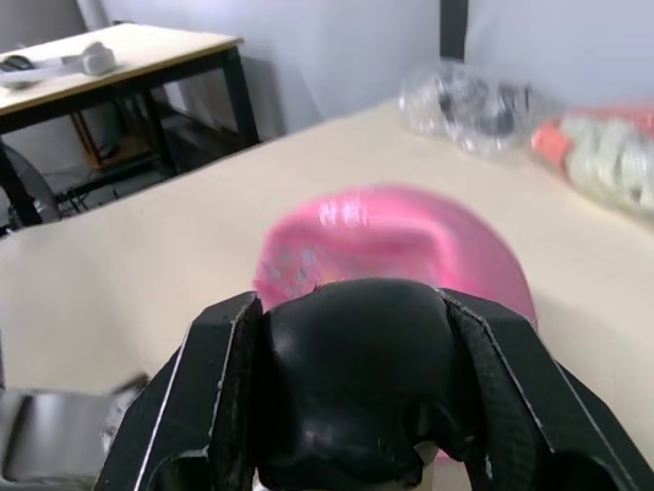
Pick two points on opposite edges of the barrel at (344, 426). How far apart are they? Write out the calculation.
Actual span ~ 3.5 cm
Edge pixels: (254, 426), (479, 426)
Span in the image = 479 - 254 = 225 px
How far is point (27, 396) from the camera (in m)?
0.245
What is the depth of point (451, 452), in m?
0.072
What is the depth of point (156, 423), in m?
0.062
